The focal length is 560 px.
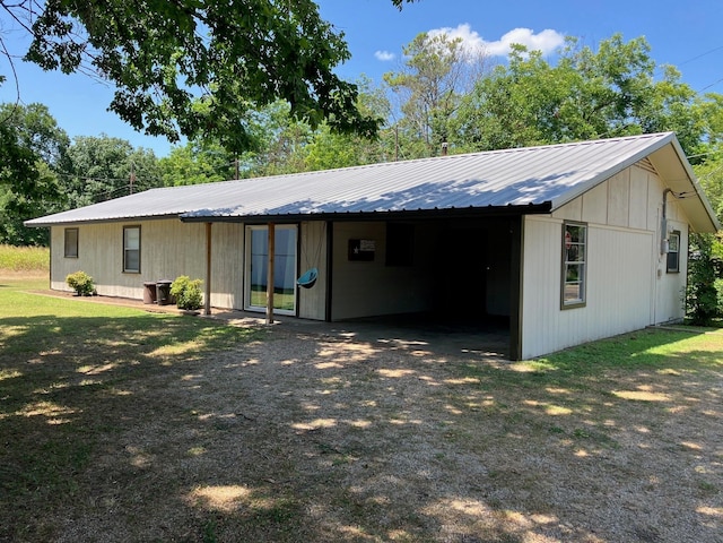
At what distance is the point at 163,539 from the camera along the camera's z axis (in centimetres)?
279

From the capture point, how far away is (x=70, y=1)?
572 centimetres

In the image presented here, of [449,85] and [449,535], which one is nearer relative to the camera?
[449,535]

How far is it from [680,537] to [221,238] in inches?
446

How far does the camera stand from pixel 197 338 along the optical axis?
874 cm

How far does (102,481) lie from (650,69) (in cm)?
3122

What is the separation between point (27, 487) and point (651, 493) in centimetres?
380

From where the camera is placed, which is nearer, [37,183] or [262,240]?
[37,183]

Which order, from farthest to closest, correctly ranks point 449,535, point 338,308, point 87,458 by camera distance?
1. point 338,308
2. point 87,458
3. point 449,535

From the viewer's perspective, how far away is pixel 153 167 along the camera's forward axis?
42656 millimetres

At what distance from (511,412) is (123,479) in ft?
10.9

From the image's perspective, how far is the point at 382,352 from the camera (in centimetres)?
805

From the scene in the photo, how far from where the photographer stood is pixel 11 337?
27.8 ft

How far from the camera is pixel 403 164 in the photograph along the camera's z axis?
45.2ft

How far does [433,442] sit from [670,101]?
28.4 m

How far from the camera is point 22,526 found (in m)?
2.87

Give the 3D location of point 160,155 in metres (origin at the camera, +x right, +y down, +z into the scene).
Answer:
(-15.20, -8.78, 42.19)

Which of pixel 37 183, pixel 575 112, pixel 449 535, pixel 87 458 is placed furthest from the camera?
pixel 575 112

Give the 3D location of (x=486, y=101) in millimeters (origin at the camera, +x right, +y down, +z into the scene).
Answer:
(6370, -8676, 28391)

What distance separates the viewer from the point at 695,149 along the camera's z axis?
1015 inches

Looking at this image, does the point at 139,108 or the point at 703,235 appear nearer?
the point at 139,108

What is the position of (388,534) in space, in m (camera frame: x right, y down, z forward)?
(0.14, 1.37, 2.90)

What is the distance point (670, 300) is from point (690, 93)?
61.3 feet
